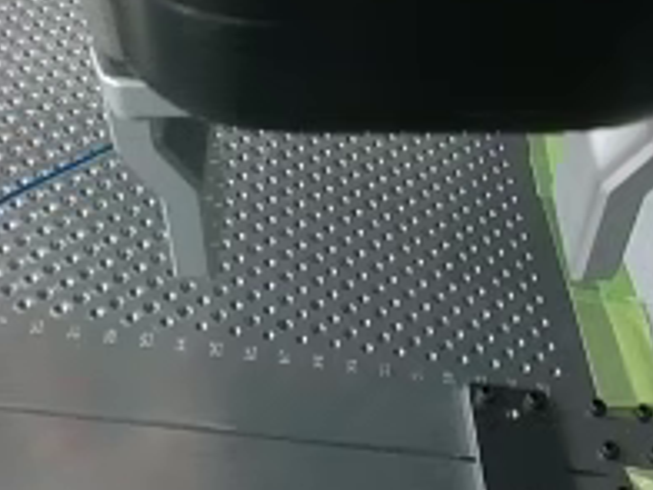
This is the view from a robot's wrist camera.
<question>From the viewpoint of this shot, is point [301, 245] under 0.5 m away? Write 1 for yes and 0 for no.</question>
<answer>0</answer>
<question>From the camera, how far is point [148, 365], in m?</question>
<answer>0.564 m.</answer>
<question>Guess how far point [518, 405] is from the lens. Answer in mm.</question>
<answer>Somewhere near 600 mm.</answer>
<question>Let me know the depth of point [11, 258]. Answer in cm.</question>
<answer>It's 59.8 cm away.</answer>
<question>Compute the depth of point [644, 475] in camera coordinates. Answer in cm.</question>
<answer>It's roughly 58.8 cm from the lens.</answer>
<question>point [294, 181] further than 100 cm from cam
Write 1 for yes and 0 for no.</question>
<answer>0</answer>
